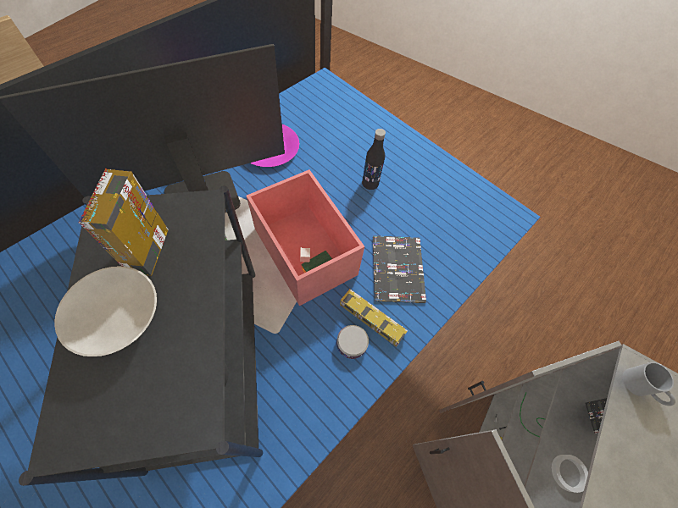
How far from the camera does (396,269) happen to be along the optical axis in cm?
113.3

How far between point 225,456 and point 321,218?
688 millimetres

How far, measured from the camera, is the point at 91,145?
0.919m

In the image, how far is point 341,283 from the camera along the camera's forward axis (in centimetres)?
110.8

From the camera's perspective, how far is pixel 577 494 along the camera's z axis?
1129mm

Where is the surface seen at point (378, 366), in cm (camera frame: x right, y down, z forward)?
(10.5, 30.0, 100.0)

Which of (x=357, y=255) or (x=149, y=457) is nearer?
(x=149, y=457)

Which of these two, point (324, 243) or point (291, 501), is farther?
point (291, 501)

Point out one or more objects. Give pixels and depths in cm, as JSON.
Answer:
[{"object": "can", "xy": [352, 341], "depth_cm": 99.3}, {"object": "box", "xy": [125, 221], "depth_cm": 55.9}, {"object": "book", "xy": [398, 269], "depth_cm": 113.4}, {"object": "bottle", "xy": [375, 162], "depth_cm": 117.2}]

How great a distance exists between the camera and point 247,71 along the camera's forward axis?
922 millimetres

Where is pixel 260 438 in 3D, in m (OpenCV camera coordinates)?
(-0.189, 0.446, 0.900)

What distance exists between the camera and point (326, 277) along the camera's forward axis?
1.007m

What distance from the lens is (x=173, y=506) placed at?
2.710 feet

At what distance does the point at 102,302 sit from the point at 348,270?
604 mm

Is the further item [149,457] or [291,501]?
[291,501]

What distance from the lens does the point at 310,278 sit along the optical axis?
0.953m

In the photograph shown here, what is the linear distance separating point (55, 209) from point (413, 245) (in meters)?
1.164

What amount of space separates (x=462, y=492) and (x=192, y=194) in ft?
4.118
